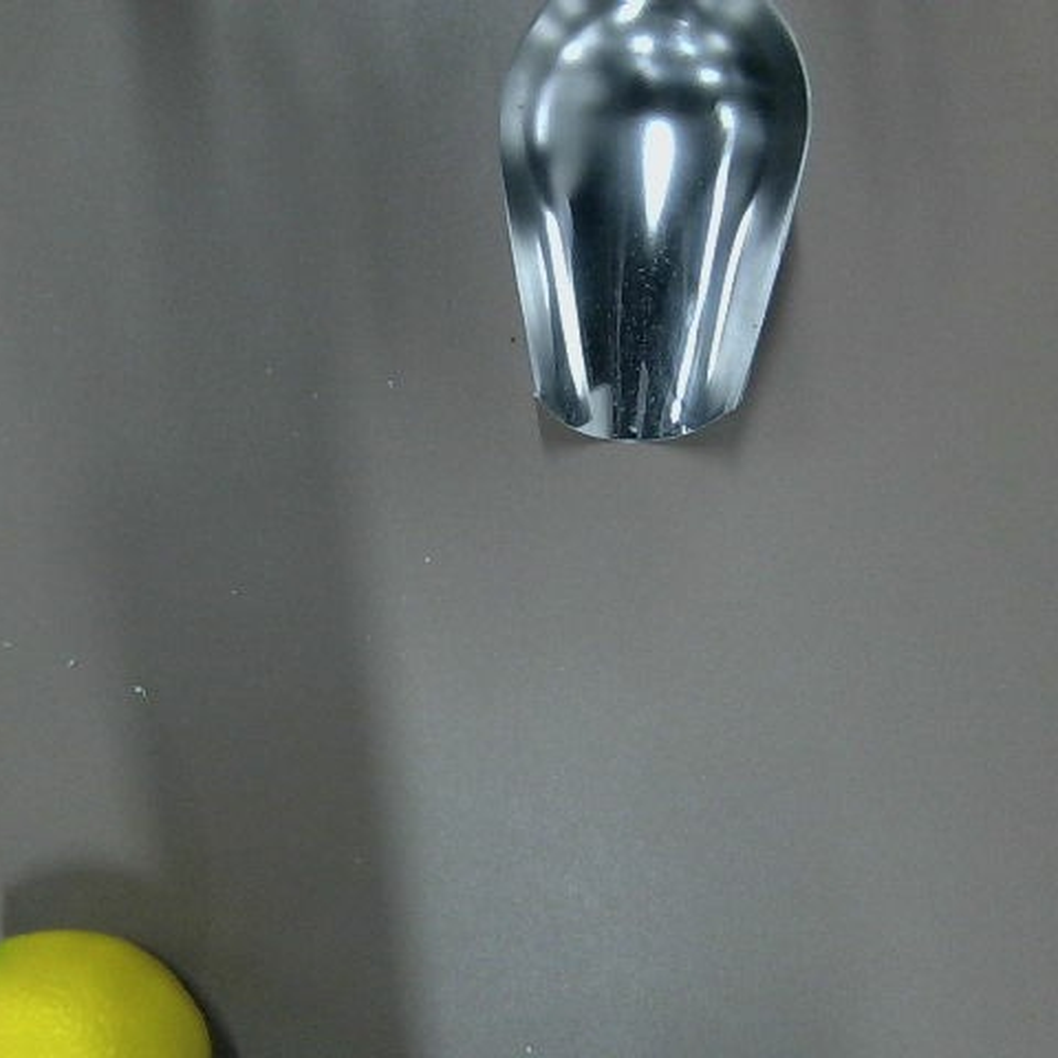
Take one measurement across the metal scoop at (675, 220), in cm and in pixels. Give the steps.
Actual span ≈ 9.1 cm
Opposite edges: (510, 220), (790, 220)
Apparent span = 790 - 510 = 280 px
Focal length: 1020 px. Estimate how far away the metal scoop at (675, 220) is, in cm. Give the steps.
Distance from the camera = focal length × actual span / apparent span = 1020 × 9.1 / 280 = 33.1 cm
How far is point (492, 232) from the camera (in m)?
0.355
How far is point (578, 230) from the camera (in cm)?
33.6
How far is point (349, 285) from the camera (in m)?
0.358
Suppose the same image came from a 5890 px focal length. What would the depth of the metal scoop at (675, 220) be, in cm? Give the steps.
Distance from the camera = focal length × actual span / apparent span = 5890 × 9.1 / 280 = 191.4 cm
